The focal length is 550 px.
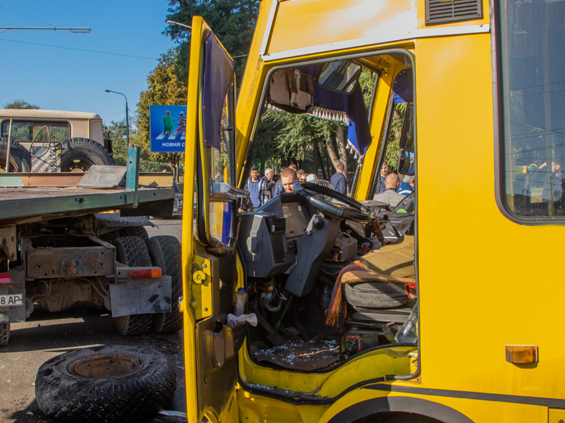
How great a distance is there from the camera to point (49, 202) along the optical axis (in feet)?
12.7

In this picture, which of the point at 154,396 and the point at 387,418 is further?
the point at 154,396

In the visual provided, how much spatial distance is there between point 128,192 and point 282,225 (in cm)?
266

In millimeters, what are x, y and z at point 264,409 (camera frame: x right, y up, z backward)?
(-88, -986, -2728)

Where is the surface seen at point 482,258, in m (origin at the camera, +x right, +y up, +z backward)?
(0.71, -0.17, -1.95)

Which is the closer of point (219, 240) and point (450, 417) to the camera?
point (450, 417)

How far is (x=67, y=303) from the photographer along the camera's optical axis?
17.0 feet

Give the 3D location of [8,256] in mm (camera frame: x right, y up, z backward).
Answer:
(-2058, -340, -4044)

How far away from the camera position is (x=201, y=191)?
2378mm

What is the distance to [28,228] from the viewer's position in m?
4.77

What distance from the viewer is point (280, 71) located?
3.06 metres

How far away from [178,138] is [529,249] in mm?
19625

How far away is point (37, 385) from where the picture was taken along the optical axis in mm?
3835

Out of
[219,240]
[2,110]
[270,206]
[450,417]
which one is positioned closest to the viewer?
[450,417]

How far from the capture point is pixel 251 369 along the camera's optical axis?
288cm

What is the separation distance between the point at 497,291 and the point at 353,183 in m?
2.54

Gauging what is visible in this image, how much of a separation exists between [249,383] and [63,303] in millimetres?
3020

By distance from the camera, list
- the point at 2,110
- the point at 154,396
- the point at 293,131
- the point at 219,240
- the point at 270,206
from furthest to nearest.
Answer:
the point at 293,131 > the point at 2,110 > the point at 154,396 > the point at 270,206 > the point at 219,240

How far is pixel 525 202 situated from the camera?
194cm

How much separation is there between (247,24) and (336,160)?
11885 mm

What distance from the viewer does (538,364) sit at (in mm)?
1900

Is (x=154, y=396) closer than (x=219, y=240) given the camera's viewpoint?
No

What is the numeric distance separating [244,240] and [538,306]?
61.3 inches
